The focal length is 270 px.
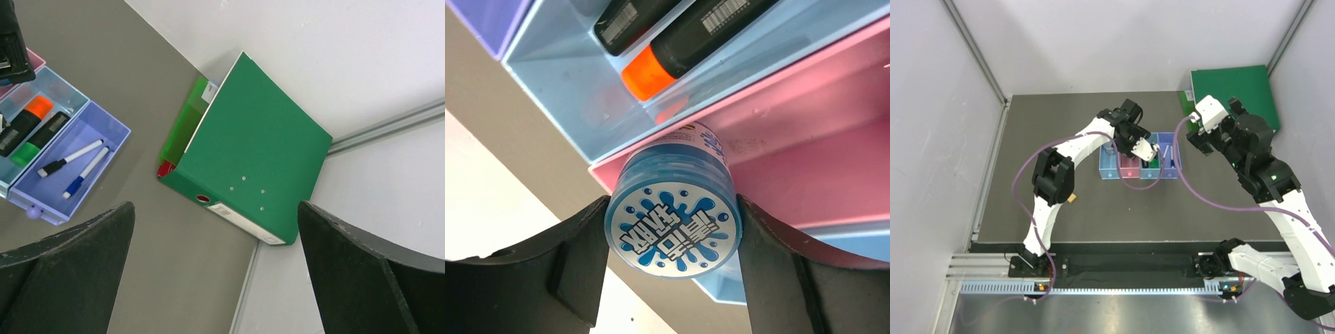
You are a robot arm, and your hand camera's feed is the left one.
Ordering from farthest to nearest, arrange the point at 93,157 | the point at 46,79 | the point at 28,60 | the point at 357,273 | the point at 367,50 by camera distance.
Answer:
1. the point at 367,50
2. the point at 93,157
3. the point at 46,79
4. the point at 28,60
5. the point at 357,273

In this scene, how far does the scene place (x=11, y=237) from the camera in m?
0.366

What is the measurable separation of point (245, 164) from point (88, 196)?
0.286m

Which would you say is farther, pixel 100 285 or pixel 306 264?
pixel 306 264

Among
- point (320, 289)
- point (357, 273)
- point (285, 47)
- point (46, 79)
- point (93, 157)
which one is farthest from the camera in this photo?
point (285, 47)

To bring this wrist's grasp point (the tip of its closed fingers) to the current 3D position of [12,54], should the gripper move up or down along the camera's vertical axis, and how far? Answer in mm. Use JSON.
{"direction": "up", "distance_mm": 133}

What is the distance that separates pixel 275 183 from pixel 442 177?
0.287 m

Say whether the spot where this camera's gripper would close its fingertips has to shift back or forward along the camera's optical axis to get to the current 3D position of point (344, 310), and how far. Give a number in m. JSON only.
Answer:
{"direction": "back", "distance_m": 0.055}

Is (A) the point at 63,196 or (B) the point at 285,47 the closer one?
(A) the point at 63,196

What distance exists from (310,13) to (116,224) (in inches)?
20.43

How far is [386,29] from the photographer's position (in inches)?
18.28

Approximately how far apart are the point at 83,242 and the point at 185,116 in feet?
1.702

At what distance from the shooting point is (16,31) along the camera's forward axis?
269 mm

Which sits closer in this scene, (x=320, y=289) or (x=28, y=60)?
(x=320, y=289)

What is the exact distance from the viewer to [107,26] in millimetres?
546

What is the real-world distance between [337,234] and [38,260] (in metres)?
0.095

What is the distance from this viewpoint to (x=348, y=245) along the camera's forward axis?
0.091m

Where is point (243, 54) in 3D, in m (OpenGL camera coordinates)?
(0.041, 0.230, -0.545)

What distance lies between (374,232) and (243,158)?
27.5cm

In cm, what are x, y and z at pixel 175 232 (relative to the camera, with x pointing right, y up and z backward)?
(-8.9, -12.0, -51.6)

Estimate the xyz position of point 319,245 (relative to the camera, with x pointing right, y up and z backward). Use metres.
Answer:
(0.042, -0.033, -0.117)

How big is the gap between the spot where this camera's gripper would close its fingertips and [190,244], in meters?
0.403

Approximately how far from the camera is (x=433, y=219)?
425mm

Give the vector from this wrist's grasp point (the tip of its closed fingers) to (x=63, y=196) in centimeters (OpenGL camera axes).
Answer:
(-23.6, -2.2, -25.9)

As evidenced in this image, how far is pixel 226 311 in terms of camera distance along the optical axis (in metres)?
0.536

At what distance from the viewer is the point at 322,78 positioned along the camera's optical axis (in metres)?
0.575

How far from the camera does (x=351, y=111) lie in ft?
2.003
